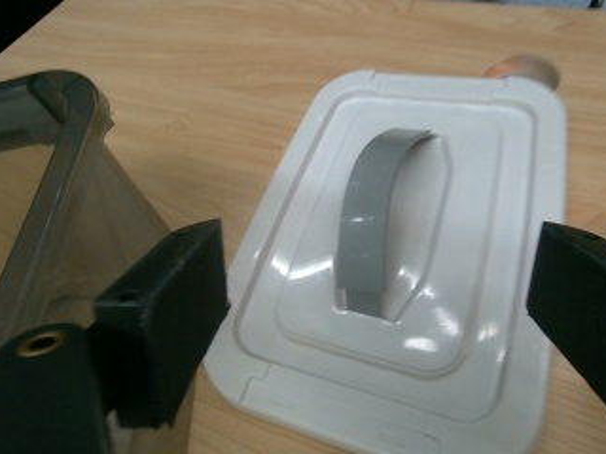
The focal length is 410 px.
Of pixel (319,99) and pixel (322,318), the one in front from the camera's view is pixel (322,318).
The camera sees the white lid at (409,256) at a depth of 8.9 inches.
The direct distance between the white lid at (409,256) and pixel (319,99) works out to 5.7 inches.
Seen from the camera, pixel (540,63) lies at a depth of 10.9 inches.
